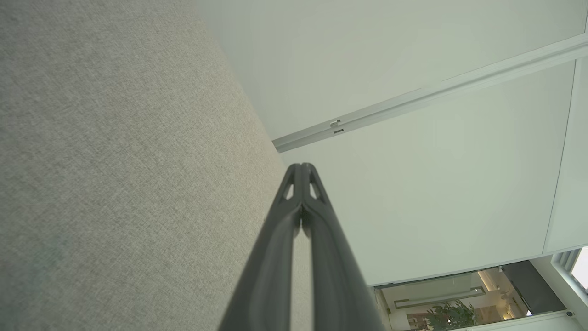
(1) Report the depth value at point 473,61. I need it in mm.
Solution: Looks like 627 mm.
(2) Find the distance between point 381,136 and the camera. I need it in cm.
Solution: About 78.7 cm from the camera.
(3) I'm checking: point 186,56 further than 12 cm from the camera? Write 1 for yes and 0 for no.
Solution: 1
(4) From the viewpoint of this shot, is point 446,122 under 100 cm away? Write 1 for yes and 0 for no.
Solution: 1
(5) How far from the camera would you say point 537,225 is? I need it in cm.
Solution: The depth is 90.3 cm.
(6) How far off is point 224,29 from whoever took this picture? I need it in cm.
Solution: Close to 64.1 cm.
